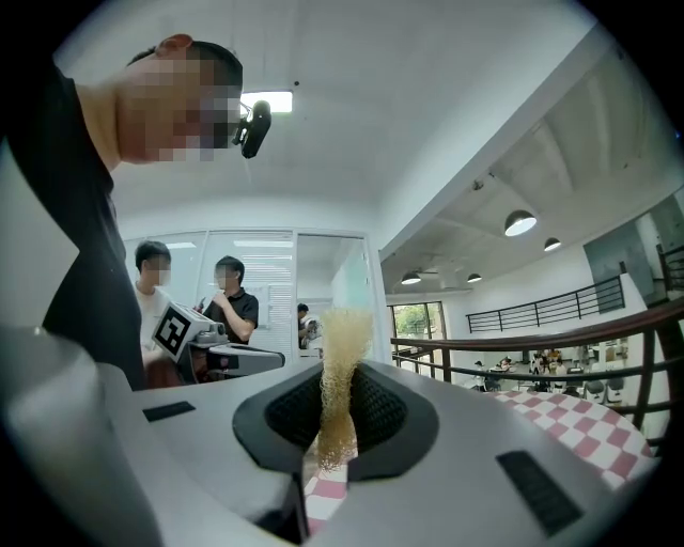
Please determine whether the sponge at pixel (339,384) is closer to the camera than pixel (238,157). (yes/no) Yes.
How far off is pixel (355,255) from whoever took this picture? ~220.6cm.
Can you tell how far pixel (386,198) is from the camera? ~206.9cm.
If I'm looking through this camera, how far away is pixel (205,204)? ~173.6cm.
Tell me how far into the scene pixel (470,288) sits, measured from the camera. ~568.9cm.
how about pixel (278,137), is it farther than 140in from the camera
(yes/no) No.
